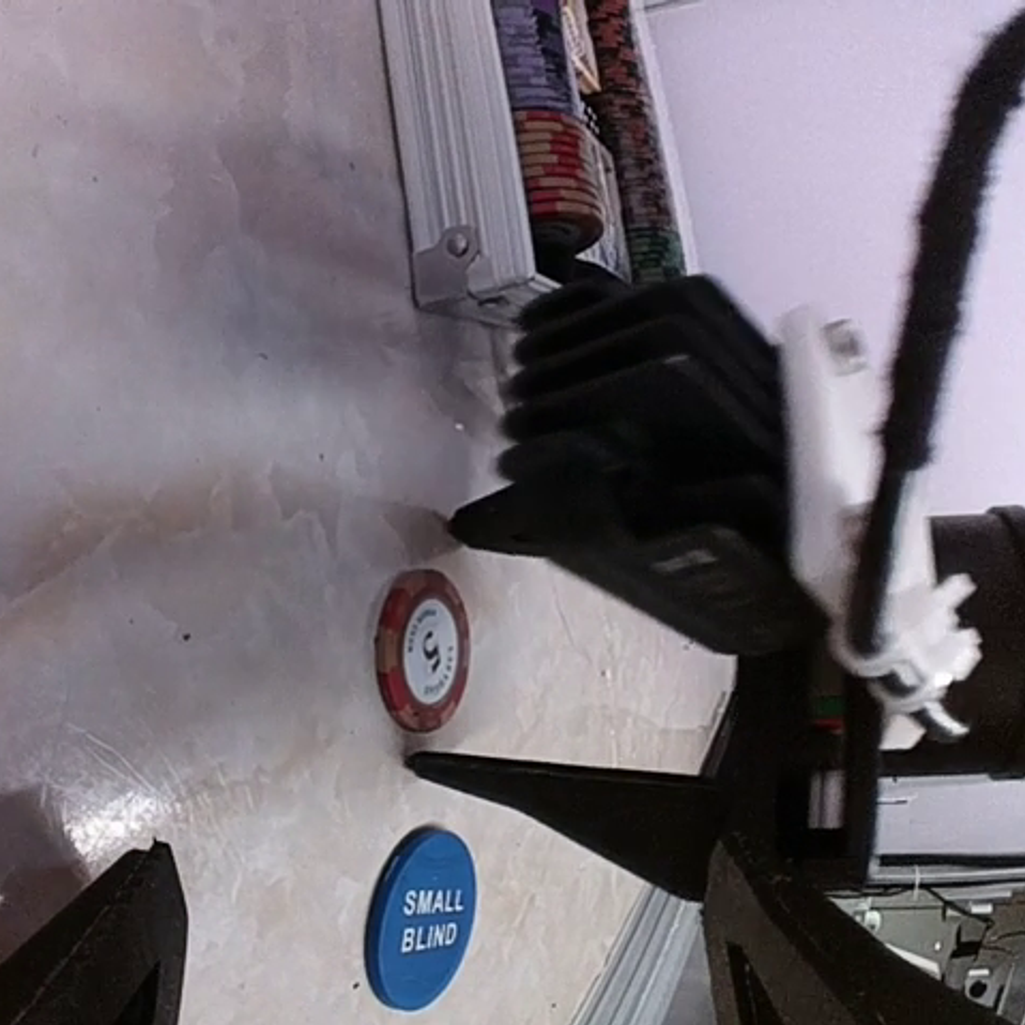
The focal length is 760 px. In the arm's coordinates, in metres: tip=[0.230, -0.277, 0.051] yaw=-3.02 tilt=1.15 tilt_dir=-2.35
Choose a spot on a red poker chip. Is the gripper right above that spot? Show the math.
Red poker chip: pixel (422, 647)
Spot straight below the gripper: (201, 838)
Error right in the image ≈ 0.071 m
Error up in the image ≈ 0.032 m
Image right, in the arm's axes = (cos(yaw), sin(yaw)) = (cos(-3.02), sin(-3.02)) = (-0.993, -0.121)
Image up, in the arm's axes = (-sin(yaw), cos(yaw)) = (0.121, -0.993)
Move = error right × image right + error up × image up = 0.071 × (-0.993, -0.121) + 0.032 × (0.121, -0.993) = (-0.067, -0.040) m
New position = tip + move = (0.230, -0.277) + (-0.067, -0.040) = (0.163, -0.317) m
Length of the move = √((-0.067)² + (-0.040)²) = 0.078 m
Lined up (within 0.02 m)? 0.078 ≥ 0.02, so no
